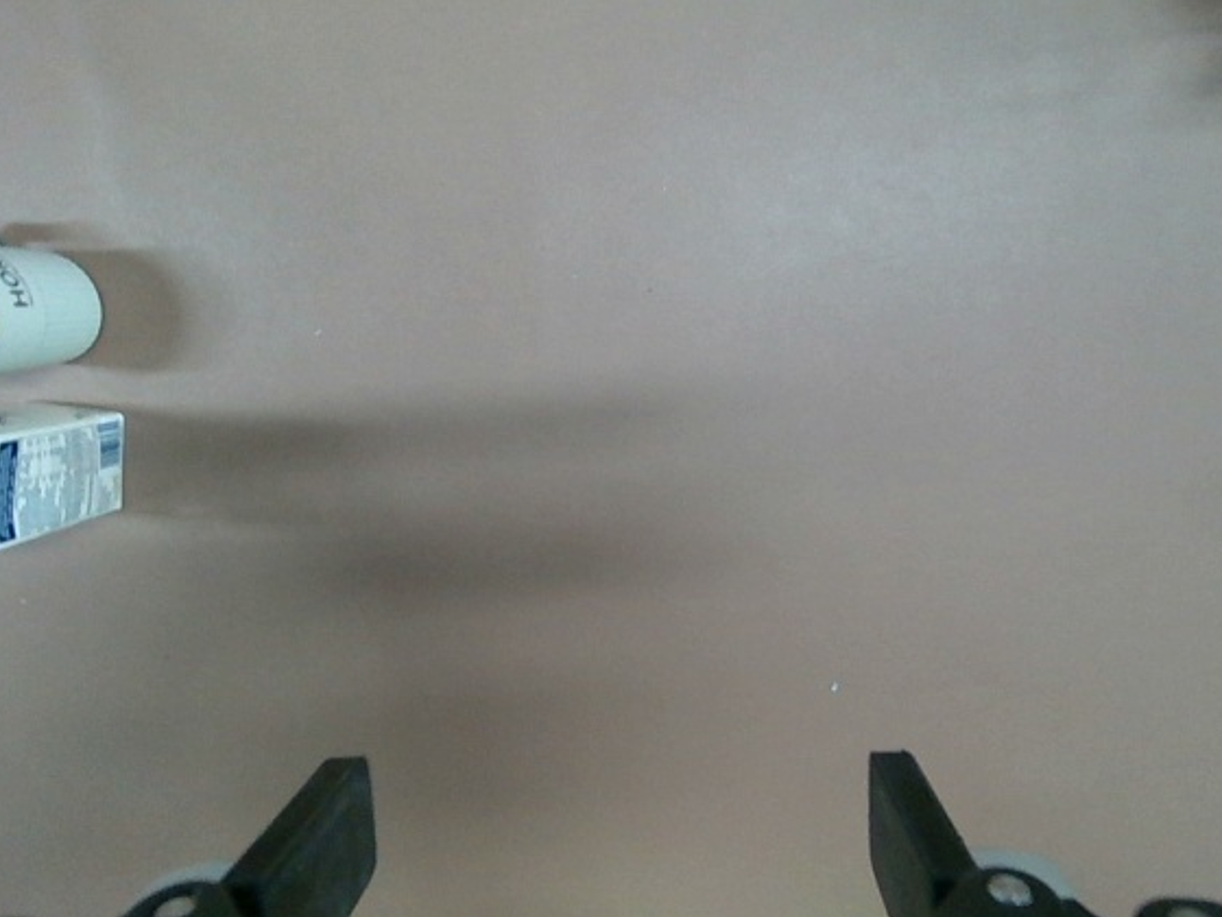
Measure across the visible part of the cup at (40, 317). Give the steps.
Actual size ≈ 7.5 cm
Endpoints: (40, 249), (40, 367)
Size in pixels = 367 − 249 = 118 px
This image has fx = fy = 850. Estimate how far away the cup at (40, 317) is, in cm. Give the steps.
Depth = focal length × actual size / size in pixels = 850 × 7.5 / 118 = 54.0 cm
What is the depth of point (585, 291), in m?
0.566
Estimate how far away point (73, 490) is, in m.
0.555
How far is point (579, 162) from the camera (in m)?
0.549
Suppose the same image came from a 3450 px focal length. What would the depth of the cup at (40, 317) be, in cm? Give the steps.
Depth = focal length × actual size / size in pixels = 3450 × 7.5 / 118 = 219.3 cm
